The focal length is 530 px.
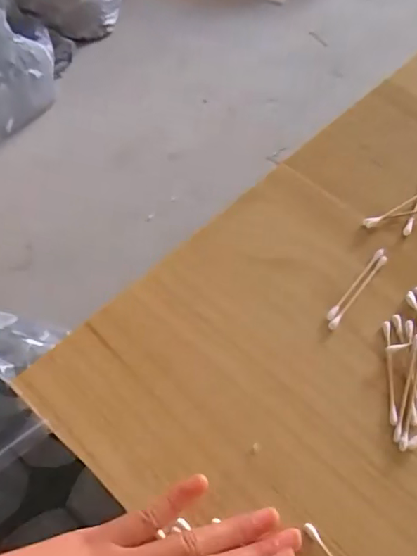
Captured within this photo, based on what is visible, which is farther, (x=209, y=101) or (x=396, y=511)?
(x=209, y=101)

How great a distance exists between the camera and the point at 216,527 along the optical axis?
0.257 meters

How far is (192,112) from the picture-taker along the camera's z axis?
1.254m

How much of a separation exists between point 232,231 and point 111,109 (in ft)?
3.186

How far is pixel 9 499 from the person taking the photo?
0.946ft

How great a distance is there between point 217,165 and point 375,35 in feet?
1.753

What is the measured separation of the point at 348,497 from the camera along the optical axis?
0.275 meters

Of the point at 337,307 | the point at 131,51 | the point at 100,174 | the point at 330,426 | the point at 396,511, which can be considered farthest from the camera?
the point at 131,51

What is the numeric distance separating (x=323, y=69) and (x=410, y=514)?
1.221 meters

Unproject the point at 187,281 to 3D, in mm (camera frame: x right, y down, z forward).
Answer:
(-13, 4, 365)

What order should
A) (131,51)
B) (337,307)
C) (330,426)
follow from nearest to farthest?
(330,426) → (337,307) → (131,51)

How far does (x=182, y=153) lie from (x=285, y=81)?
0.304 m

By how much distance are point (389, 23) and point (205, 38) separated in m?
0.454

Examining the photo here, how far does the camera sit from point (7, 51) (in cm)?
115.1

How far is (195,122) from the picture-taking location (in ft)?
4.074

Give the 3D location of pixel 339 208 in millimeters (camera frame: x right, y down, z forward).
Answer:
(97, -49, 392)

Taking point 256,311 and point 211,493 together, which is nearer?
point 211,493

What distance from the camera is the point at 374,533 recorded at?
0.263 metres

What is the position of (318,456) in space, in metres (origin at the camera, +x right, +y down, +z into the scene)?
(0.064, 0.103, 0.289)

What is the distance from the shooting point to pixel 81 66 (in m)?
1.354

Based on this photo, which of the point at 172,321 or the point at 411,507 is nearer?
the point at 411,507

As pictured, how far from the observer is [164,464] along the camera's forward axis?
29.6 centimetres

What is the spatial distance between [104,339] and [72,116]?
1019mm
